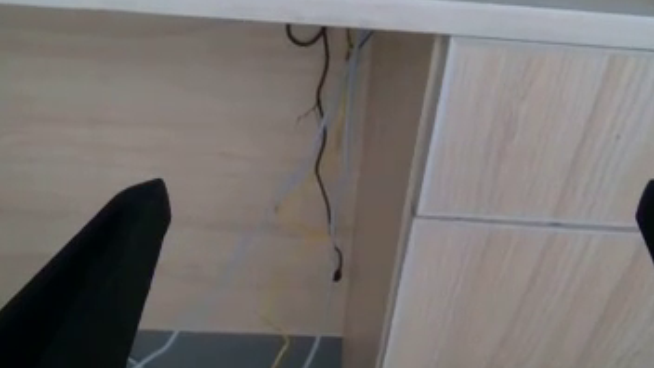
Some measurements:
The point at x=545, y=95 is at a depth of 362 mm.
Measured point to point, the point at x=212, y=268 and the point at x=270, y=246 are 128 mm apart.
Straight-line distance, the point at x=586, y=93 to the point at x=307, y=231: 770 mm.
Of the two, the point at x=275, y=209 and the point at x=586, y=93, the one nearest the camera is the point at x=586, y=93.
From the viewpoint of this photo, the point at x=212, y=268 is 1158 mm away.
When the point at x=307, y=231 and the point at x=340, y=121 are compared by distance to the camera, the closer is the point at x=340, y=121.
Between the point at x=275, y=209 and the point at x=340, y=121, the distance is 220 mm.
